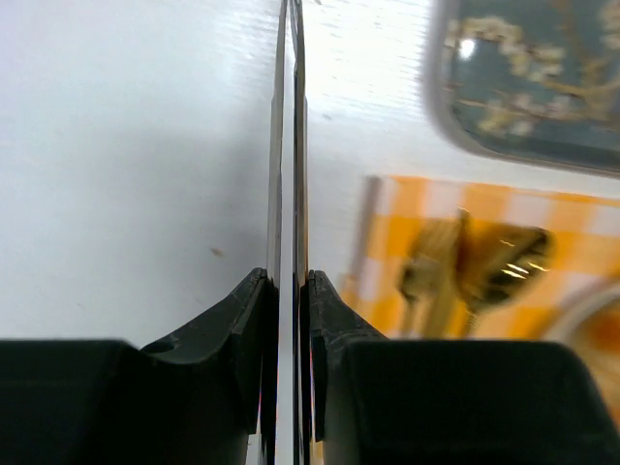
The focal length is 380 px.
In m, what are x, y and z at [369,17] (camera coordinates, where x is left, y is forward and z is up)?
(-0.034, 0.191, 0.111)

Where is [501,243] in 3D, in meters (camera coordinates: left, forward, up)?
(-0.111, 0.211, -0.004)

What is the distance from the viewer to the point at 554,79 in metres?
0.200

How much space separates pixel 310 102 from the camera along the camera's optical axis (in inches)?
8.00

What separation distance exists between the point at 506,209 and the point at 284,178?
0.129 m

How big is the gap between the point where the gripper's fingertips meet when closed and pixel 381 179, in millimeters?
88

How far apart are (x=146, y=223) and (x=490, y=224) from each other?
201 millimetres

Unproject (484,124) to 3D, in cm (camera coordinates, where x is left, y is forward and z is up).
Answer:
(-9.9, 20.6, 6.1)

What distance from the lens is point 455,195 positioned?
0.712 feet

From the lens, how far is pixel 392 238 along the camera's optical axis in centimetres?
21.2

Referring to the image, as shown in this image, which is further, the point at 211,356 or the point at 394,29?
the point at 394,29

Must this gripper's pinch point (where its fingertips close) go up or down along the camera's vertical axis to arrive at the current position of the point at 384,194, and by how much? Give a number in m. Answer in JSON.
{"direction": "up", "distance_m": 0.039}

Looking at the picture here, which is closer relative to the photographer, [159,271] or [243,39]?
[243,39]

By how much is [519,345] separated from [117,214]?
8.85 inches

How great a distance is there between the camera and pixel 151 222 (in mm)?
220

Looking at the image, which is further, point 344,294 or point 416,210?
point 344,294

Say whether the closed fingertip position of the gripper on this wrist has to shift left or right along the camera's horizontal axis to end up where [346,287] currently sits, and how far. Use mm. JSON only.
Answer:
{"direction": "right", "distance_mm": 32}

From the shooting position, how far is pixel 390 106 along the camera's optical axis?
205 mm

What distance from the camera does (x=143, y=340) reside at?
0.245 metres

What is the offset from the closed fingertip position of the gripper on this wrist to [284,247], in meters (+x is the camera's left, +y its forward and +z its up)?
(0.006, 0.079, 0.010)

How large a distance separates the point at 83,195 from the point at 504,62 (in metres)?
0.240

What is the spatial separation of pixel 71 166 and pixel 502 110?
238mm

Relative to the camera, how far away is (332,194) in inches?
8.63

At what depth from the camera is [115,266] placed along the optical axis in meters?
0.228
